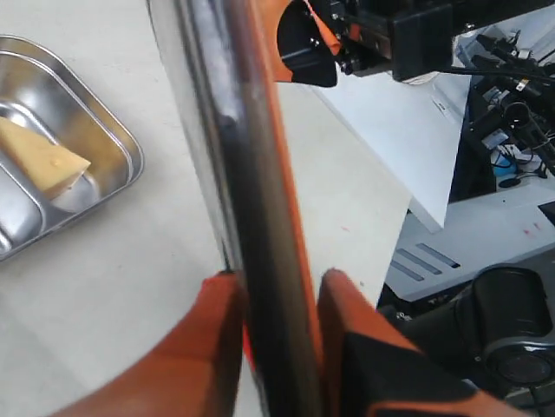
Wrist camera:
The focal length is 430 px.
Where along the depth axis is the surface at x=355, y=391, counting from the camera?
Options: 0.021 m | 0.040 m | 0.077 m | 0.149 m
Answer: 0.077 m
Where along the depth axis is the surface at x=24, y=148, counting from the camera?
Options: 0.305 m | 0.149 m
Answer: 0.305 m
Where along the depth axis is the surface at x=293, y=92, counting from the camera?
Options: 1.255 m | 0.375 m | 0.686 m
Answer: 0.686 m
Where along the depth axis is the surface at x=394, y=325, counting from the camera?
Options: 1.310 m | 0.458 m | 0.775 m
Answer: 0.458 m
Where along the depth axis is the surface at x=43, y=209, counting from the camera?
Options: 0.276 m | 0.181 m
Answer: 0.276 m
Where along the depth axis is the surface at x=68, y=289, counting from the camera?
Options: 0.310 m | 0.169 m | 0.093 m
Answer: 0.310 m
